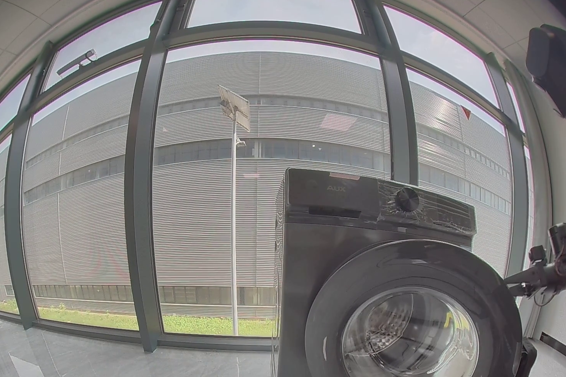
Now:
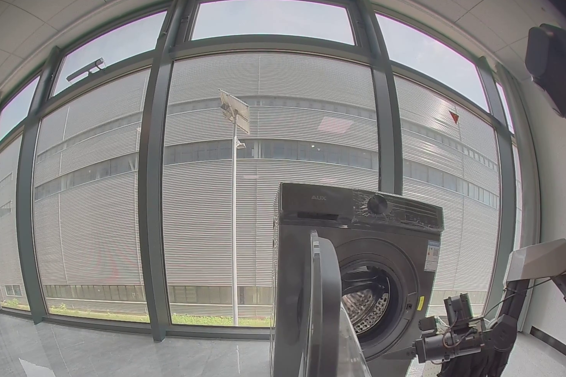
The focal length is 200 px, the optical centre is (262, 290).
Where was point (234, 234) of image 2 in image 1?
[234, 234]
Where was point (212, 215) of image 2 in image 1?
[211, 215]
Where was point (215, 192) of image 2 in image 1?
[215, 192]
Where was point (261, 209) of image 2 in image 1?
[262, 209]
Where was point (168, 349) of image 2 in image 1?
[160, 361]
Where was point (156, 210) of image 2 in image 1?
[145, 208]
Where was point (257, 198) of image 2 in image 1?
[257, 198]
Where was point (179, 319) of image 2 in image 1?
[172, 327]
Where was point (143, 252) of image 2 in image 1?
[131, 255]
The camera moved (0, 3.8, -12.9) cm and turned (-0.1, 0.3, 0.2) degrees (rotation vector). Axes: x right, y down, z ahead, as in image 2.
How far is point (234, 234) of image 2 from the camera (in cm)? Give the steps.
Same point in image 1: (234, 234)
Lens distortion: small
Corrected for the turn = (234, 234) rotated by (0.1, -0.3, -0.2) degrees = (233, 234)
Shift in x = 233 - 234 = -1 px, too small to triangulate
Depth ≈ 119.9 cm
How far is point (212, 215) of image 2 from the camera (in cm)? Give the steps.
Same point in image 1: (211, 215)
Lens distortion: small
Corrected for the turn = (211, 215) rotated by (0.1, -0.3, -0.2) degrees = (210, 215)
Shift in x = 210 - 212 = -2 px, too small to triangulate
Depth ≈ 117.2 cm
